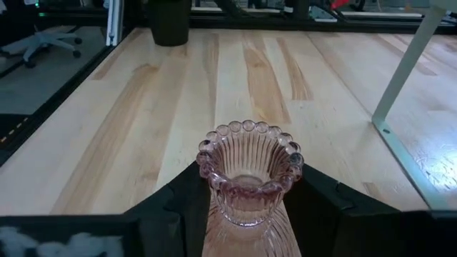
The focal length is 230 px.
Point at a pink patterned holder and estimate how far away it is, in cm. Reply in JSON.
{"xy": [250, 158], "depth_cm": 10.7}
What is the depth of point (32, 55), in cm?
226.3
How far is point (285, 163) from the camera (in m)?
0.095
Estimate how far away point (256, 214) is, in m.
0.087
